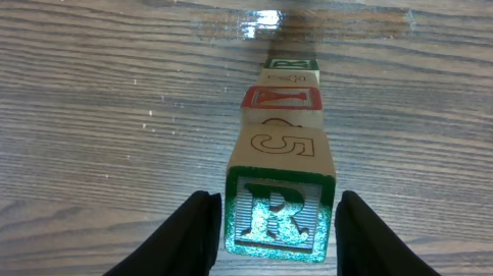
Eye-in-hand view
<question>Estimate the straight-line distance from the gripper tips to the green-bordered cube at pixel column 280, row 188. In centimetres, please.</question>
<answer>Roughly 1.1 centimetres.</answer>
